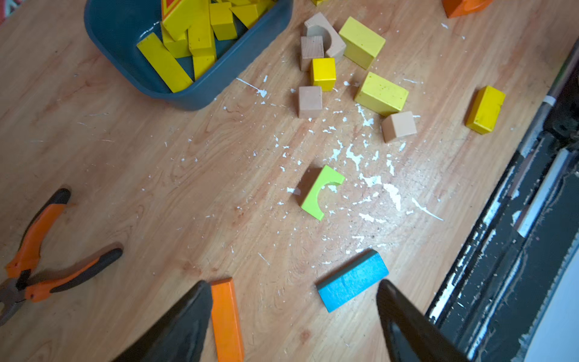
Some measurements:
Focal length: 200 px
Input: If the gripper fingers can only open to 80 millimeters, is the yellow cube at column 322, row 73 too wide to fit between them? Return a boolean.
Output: false
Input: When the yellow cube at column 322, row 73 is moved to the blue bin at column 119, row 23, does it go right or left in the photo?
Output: left
